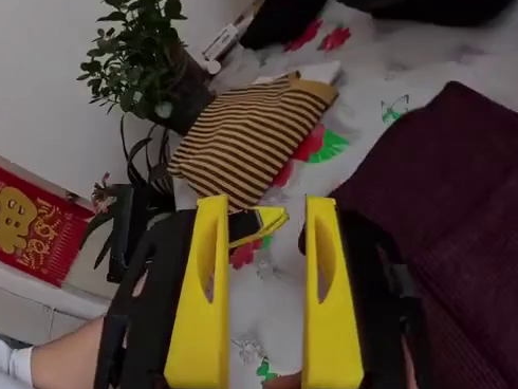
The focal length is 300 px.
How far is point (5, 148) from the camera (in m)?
1.020
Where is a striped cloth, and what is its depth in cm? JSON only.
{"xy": [245, 139], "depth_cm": 47.1}
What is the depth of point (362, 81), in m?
0.412
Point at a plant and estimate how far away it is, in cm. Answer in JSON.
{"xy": [132, 65], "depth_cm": 65.1}
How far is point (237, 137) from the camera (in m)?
0.482
